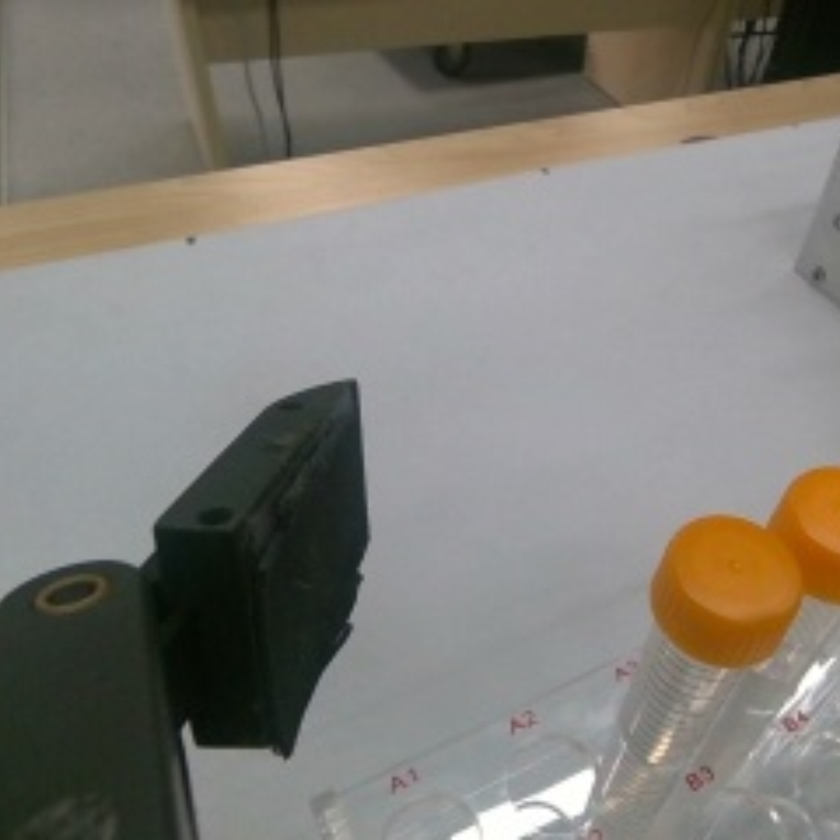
Measured across, the orange cap at column 729, row 586 comes to 0.8 inches.
